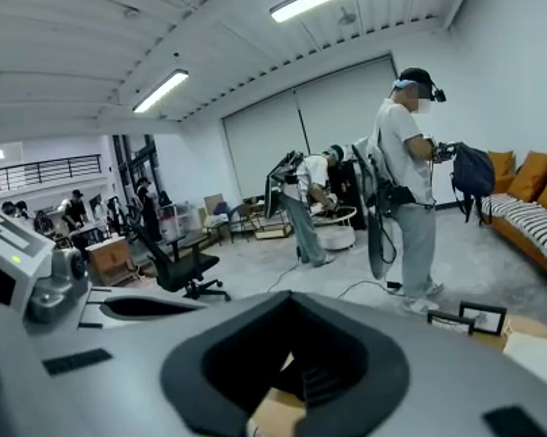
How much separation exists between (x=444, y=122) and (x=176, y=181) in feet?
17.84

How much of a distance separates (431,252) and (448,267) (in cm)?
66.6

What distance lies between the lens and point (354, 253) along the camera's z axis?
217.6 cm

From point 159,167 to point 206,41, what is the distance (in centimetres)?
398.5

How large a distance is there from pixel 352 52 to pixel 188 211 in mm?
4483

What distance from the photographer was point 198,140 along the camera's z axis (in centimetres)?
407.9

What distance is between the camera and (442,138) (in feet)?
6.99

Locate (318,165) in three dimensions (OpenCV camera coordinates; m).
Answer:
(0.424, -0.496, 1.836)

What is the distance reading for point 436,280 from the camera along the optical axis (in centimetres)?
127.6

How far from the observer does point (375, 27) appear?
190.8 centimetres

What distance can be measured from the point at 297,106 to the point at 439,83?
2254mm

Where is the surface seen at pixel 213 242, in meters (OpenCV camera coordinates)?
(-1.240, 0.510, 4.178)

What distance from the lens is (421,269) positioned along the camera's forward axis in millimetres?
1024

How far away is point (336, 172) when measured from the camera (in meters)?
2.75

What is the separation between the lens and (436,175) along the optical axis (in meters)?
2.33

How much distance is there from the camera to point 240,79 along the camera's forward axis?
2.97 metres

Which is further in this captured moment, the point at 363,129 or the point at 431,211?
the point at 363,129

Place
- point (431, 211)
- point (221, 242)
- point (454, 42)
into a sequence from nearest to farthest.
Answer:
1. point (431, 211)
2. point (454, 42)
3. point (221, 242)

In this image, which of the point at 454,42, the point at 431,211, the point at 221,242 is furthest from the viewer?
the point at 221,242

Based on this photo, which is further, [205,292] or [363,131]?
[363,131]

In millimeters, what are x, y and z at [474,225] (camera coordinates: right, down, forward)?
(2277, 146, 1703)

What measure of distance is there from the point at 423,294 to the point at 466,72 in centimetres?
301.2
